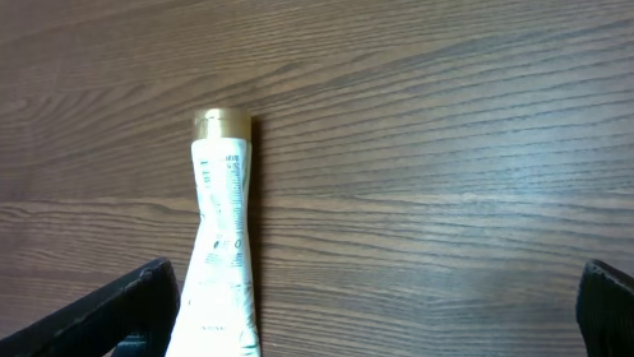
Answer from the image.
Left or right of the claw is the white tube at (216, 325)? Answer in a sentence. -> Aligning the TCP with the white tube at (216, 325) requires a shift to the left.
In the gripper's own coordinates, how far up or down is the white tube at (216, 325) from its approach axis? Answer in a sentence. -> In the gripper's own frame, the vertical correction needed to align with the white tube at (216, 325) is 0.191 m down.
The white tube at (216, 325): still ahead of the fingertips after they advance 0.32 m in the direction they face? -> No
